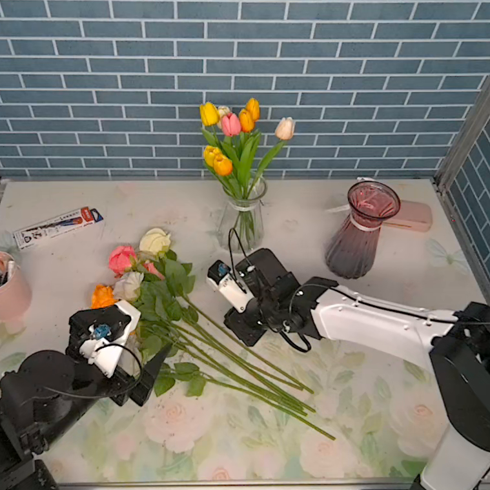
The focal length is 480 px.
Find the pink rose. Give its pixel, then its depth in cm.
(119, 259), 100.1 cm
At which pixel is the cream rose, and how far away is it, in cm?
(153, 239), 106.0 cm
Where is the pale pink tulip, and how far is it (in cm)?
(285, 131), 93.5 cm
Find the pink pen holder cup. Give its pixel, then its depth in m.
(2, 285), 0.895 m
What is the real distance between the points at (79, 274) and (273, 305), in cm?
49.5
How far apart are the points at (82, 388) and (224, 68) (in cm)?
72.0
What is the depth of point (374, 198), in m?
0.953
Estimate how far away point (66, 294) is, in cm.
101.7
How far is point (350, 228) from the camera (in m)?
0.953
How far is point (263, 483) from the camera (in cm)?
80.3
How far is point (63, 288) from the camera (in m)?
1.021
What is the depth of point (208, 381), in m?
0.899
